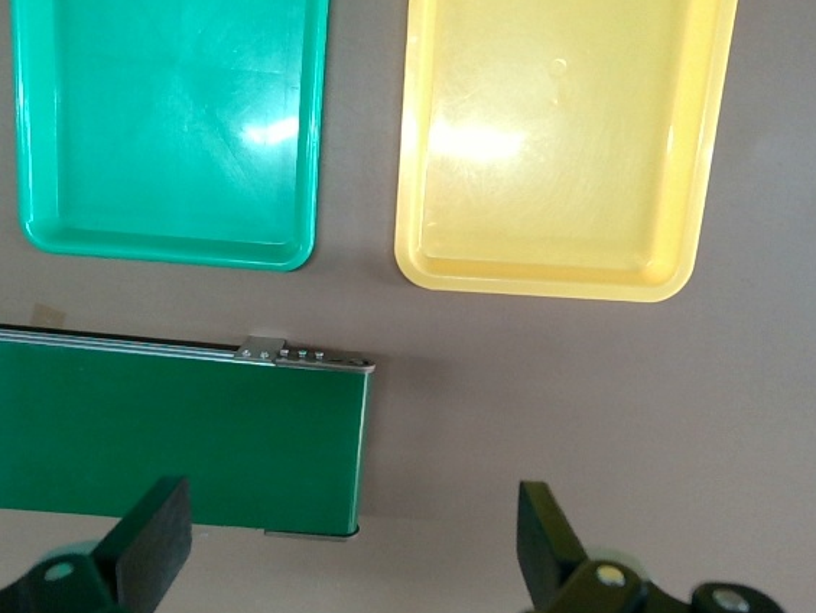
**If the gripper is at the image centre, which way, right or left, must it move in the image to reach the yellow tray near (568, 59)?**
right

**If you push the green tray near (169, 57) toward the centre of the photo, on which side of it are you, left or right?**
left

